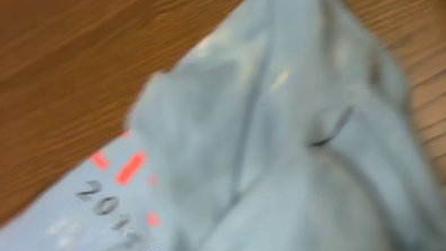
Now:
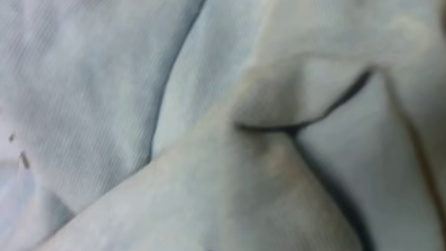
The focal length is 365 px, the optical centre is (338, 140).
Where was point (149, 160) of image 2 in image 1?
[239, 197]
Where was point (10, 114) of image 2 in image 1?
[160, 190]
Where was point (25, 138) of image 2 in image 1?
[168, 203]
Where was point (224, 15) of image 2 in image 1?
[264, 106]
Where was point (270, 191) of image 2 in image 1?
[318, 180]
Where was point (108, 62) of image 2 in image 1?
[209, 147]
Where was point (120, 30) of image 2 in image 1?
[212, 128]
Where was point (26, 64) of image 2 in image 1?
[167, 159]
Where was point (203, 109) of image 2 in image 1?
[265, 157]
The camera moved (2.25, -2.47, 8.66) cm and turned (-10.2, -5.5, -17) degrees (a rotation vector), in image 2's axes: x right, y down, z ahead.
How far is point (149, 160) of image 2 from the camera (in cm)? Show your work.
Same point in image 1: (239, 197)
Lens distortion: small
Without the rotation = (239, 197) rotated by (10.2, 5.5, 17) degrees = (273, 107)
Disparity in x = 273 - 149 = 124 px
Pixels from centre = 273 - 338 = -65 px
Depth = (focal length × move right - pixels from centre × move ahead) / disparity = (365 × 2.25 - (-65) × 8.66) / 124 = (821.25 - (-562.9)) / 124 = 1384.15 / 124 = 11.2 cm
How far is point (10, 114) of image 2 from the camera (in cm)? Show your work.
Same point in image 1: (160, 190)
Lens distortion: too large to triangulate
Estimated depth ≈ 10.1 cm
